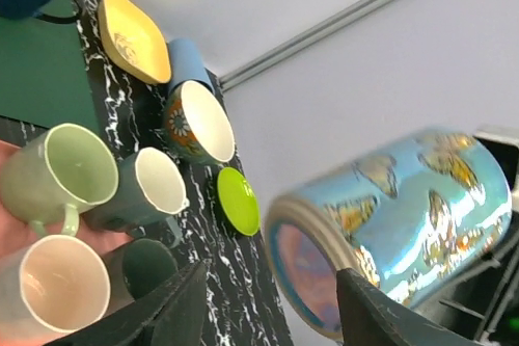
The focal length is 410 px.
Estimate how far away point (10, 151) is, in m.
0.433
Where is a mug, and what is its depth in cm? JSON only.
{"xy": [402, 227], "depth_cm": 18.0}
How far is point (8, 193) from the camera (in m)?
0.402
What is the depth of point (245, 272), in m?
0.807
